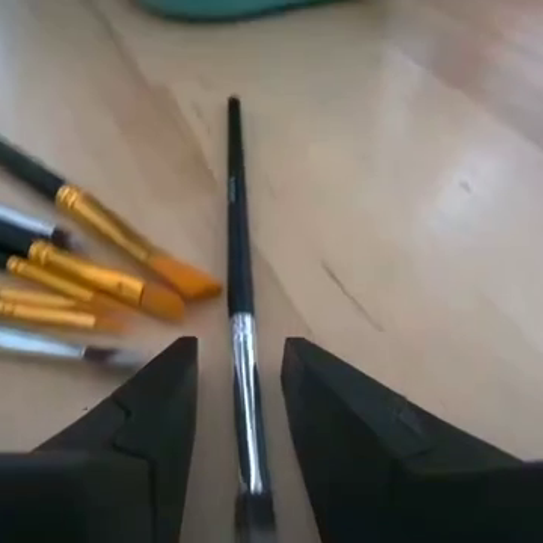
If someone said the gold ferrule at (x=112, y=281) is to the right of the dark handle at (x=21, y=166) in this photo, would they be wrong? no
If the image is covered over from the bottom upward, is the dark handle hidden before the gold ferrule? no
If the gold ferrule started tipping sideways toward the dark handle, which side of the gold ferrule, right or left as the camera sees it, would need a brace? left
